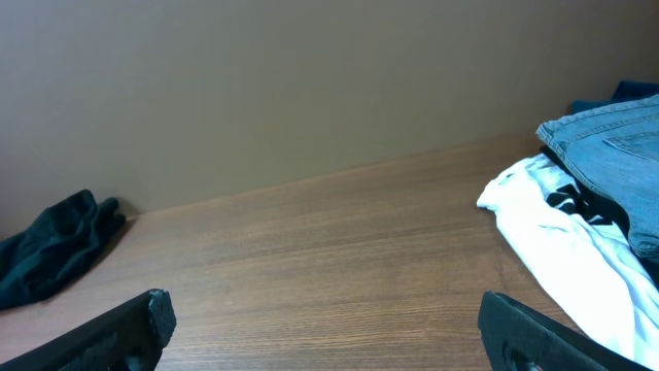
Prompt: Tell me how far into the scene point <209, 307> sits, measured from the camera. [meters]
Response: 0.400 meters or so.

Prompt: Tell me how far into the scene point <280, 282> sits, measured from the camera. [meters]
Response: 0.402 meters or so.

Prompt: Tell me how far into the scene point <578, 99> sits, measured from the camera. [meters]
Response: 0.527 meters or so.

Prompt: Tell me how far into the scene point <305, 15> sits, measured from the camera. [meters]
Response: 0.510 meters or so.

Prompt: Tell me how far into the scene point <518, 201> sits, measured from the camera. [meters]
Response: 0.375 meters or so.

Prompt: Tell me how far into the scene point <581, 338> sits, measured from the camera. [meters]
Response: 0.065 meters or so.

